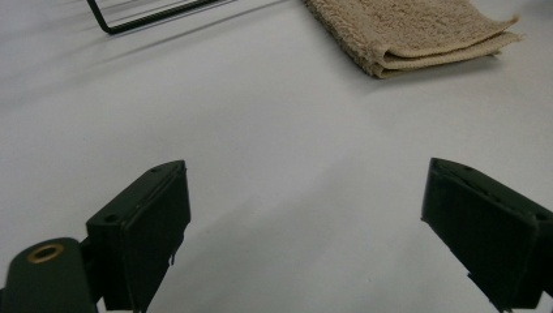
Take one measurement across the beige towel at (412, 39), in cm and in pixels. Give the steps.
Actual span ≈ 13.3 cm
Endpoints: (337, 39), (519, 39)
Span in the image = 519 - 337 = 182 px
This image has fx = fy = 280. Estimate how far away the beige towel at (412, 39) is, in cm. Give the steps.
Distance from the camera = focal length · actual span / span in the image = 280 · 13.3 / 182 = 20.5 cm
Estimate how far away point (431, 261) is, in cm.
12.7
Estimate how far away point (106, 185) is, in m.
0.13
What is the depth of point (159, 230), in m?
0.07
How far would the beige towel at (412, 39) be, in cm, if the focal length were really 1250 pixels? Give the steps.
Distance from the camera = focal length · actual span / span in the image = 1250 · 13.3 / 182 = 91.3 cm
